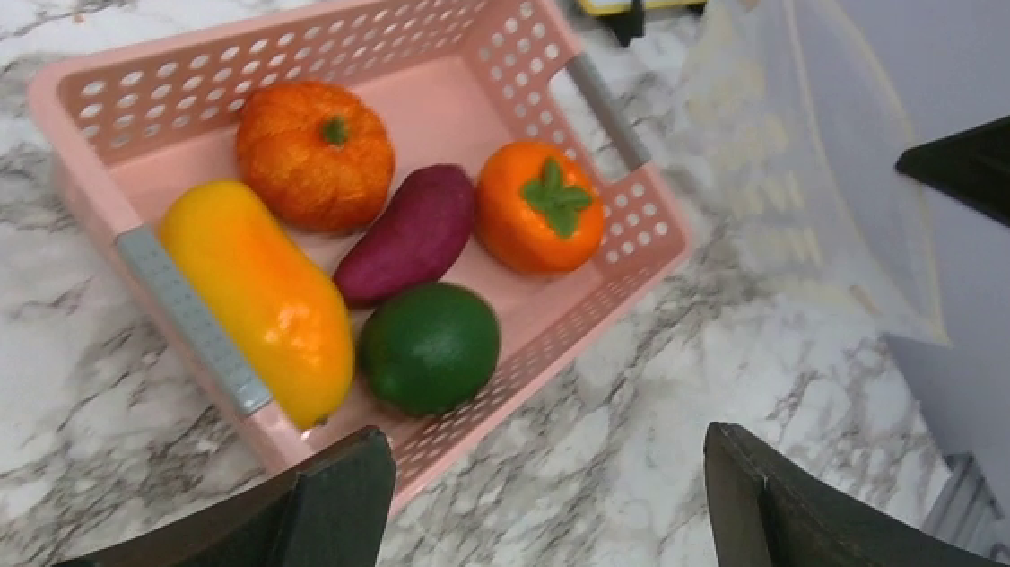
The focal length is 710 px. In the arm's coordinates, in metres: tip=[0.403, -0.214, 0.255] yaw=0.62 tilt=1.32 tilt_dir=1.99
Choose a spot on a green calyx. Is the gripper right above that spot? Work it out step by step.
Green calyx: at (560, 203)
Where the gripper would land: (255, 544)
Offset right in the image: about 0.129 m
Offset up in the image: about 0.203 m
Image right, in the arm's axes = (cos(yaw), sin(yaw)) = (cos(0.62), sin(0.62)) = (0.814, 0.581)
Image up, in the arm's axes = (-sin(yaw), cos(yaw)) = (-0.581, 0.814)
Move = offset right * image right + offset up * image up = 0.129 * (0.814, 0.581) + 0.203 * (-0.581, 0.814) = (-0.013, 0.240) m
Goal = tip + move = (0.403, -0.214) + (-0.013, 0.240) = (0.390, 0.026) m
Distance to move = sqrt((-0.013)^2 + 0.240^2) = 0.240 m
Lined up (within 0.02 m)? 0.240 >= 0.02, so no
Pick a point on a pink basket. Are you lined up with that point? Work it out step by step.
Pink basket: at (456, 56)
Where the gripper would land: (255, 544)
Offset right in the image: about 0.077 m
Offset up in the image: about 0.327 m
Image right, in the arm's axes = (cos(yaw), sin(yaw)) = (cos(0.62), sin(0.62)) = (0.814, 0.581)
Image up, in the arm's axes = (-sin(yaw), cos(yaw)) = (-0.581, 0.814)
Move = offset right * image right + offset up * image up = 0.077 * (0.814, 0.581) + 0.327 * (-0.581, 0.814) = (-0.127, 0.311) m
Goal = tip + move = (0.403, -0.214) + (-0.127, 0.311) = (0.276, 0.097) m
Distance to move = sqrt((-0.127)^2 + 0.311^2) = 0.336 m
Lined up (within 0.02 m)? 0.336 >= 0.02, so no
